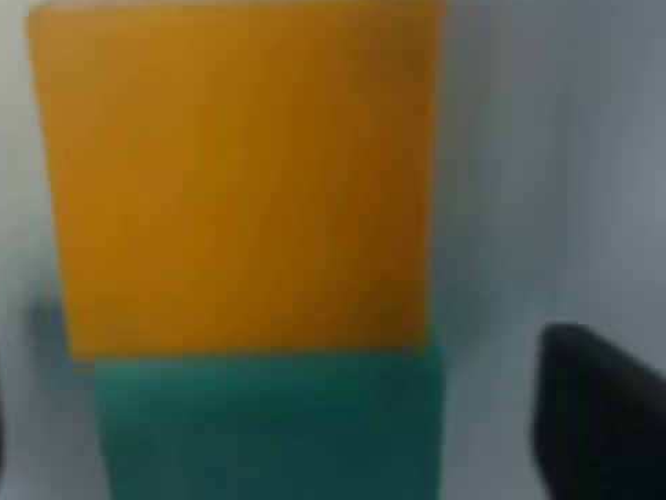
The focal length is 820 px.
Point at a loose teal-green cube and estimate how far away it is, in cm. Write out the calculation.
Pixel: (268, 425)
Endpoints: (98, 422), (441, 422)
Size in the image = 441 - 98 = 343 px
True size ≈ 4.2 cm
Distance = focal length · true size / size in the image = 820 · 4.2 / 343 = 10.0 cm
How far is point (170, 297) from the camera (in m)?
0.10
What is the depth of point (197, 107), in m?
0.09
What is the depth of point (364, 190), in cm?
9.5
